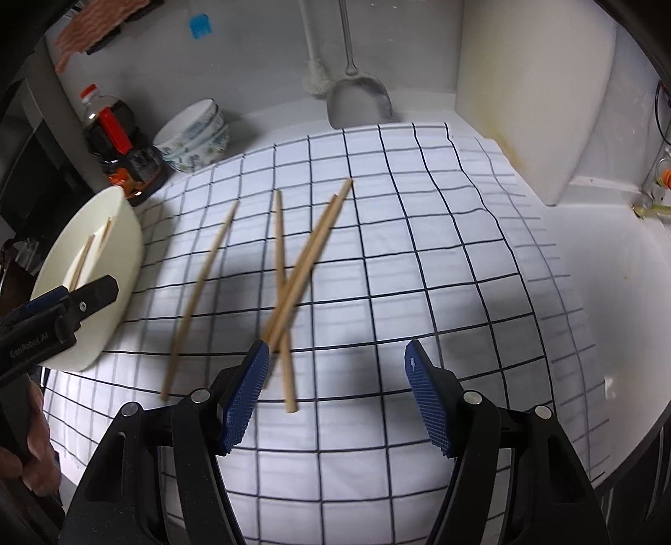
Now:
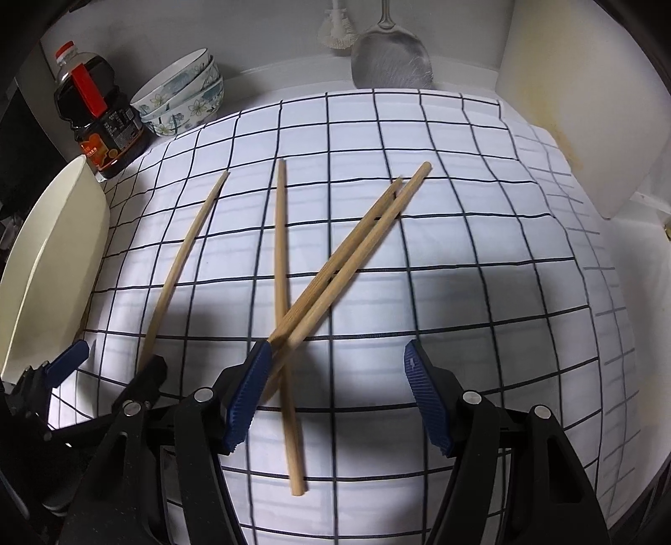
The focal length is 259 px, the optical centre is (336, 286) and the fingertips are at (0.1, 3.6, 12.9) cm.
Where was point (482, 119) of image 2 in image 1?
[431, 141]
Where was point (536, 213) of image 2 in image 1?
[469, 209]
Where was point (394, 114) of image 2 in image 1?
[359, 148]
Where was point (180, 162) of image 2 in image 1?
[199, 194]
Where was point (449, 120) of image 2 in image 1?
[403, 147]
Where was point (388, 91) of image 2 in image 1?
[354, 130]
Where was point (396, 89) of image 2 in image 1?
[361, 126]
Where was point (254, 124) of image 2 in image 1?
[255, 164]
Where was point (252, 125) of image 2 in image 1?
[254, 164]
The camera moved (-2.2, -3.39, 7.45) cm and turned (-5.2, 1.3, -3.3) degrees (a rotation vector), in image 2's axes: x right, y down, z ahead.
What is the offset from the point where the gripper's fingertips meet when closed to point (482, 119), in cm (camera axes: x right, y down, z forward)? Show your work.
In image 1: (431, 141)
Lens distortion: too large to triangulate
Depth ≈ 19.4 cm
Right of the camera ≈ 15.1 cm
Down from the camera ≈ -17.3 cm
From the fingertips = (right, down, depth) − fingertips = (15.1, -17.3, 19.4) − (0.1, 3.6, 12.9) = (15.0, -20.9, 6.5) cm
Between the fingers? no
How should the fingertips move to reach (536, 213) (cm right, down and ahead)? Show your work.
In image 1: (469, 209)
Lens distortion: too large to triangulate
Depth ≈ 15.5 cm
Right of the camera ≈ 15.9 cm
Down from the camera ≈ -5.8 cm
From the fingertips = (right, down, depth) − fingertips = (15.9, -5.8, 15.5) − (0.1, 3.6, 12.9) = (15.8, -9.4, 2.6) cm
Between the fingers? no
